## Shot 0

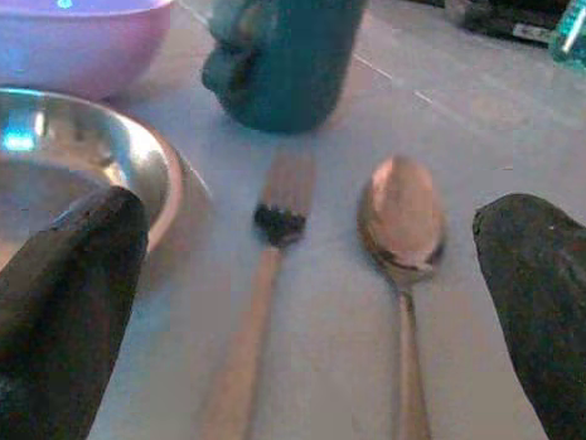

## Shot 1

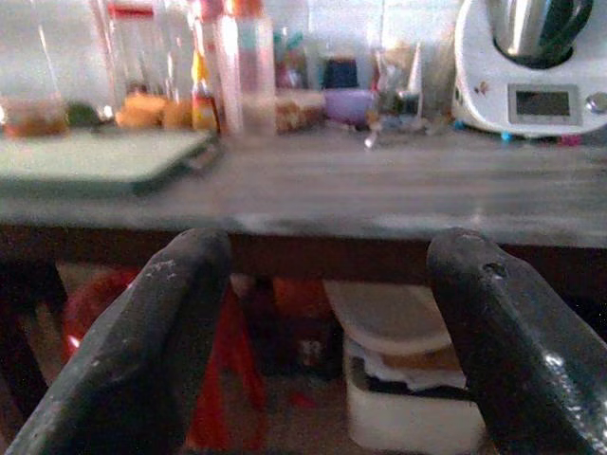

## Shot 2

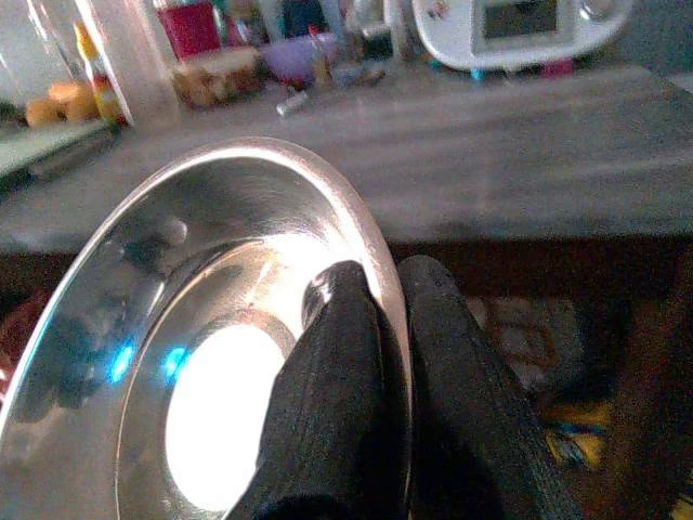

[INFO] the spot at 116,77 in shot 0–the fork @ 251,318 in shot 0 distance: 5 in
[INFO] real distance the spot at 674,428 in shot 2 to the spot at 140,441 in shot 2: 15 in
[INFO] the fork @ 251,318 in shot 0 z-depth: 7 in
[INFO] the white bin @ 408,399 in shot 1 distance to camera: 30 in
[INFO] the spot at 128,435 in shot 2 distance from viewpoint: 6 in
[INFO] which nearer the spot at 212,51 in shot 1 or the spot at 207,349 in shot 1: the spot at 207,349 in shot 1
